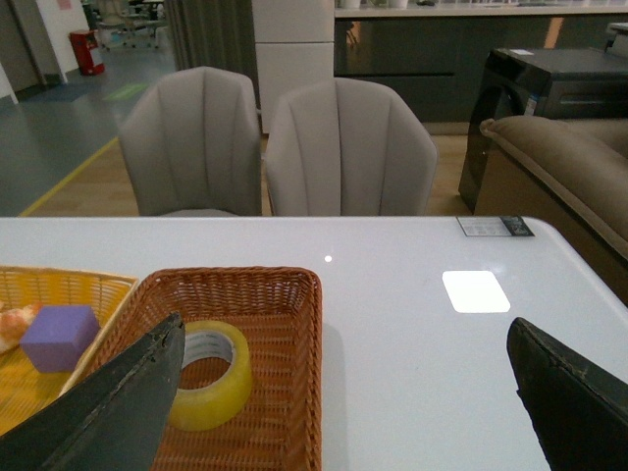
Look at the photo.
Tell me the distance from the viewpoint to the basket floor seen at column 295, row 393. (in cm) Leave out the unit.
43.9
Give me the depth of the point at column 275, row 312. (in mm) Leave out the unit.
557
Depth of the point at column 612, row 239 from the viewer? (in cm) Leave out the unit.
95.3
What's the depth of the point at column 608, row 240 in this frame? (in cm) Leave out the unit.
96.6
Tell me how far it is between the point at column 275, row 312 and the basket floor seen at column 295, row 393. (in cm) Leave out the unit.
14.2
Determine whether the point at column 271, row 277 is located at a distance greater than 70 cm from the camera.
No
